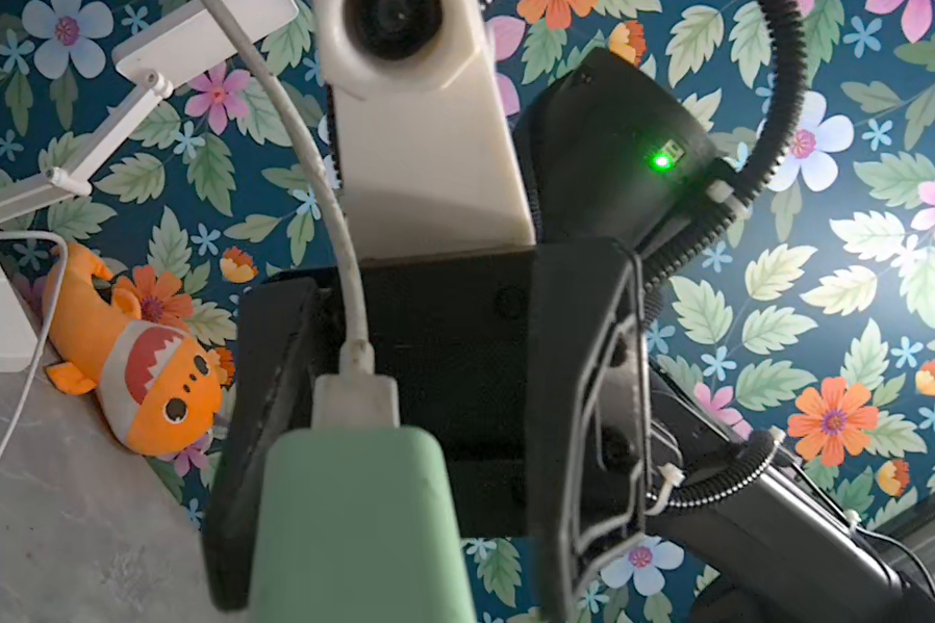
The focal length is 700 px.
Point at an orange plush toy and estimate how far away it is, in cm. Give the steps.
Location: (150, 371)
Edges: (56, 303), (204, 434)
Size in pixels = √((204 - 56)² + (434 - 303)²) = 198 px
Real size ≈ 17.8 cm
Depth = focal length × real size / size in pixels = 700 × 17.8 / 198 = 62.9 cm
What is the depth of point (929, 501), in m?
0.776
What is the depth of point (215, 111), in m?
0.699
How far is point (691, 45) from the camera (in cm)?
68.0
